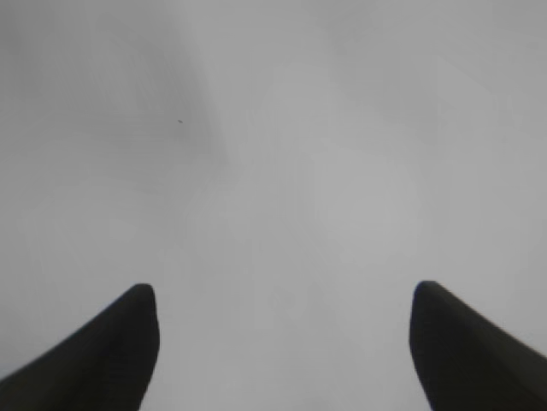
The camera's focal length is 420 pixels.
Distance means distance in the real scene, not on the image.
Measured point to point, the spot at pixel [136, 98] and the spot at pixel [217, 156] are 6 centimeters apart.
The distance from the camera to the spot at pixel [26, 237] is 30 centimeters.
The distance from the camera to the spot at pixel [86, 169] is 27 centimeters.
Measured from the camera, the spot at pixel [297, 356] is 29 centimeters away.
Straight-line distance, the spot at pixel [355, 315] to the spot at pixel [26, 237]: 23 centimeters.
The spot at pixel [217, 156] is at a depth of 25 centimeters.
Looking through the camera, the spot at pixel [355, 315] is about 26 centimeters away.
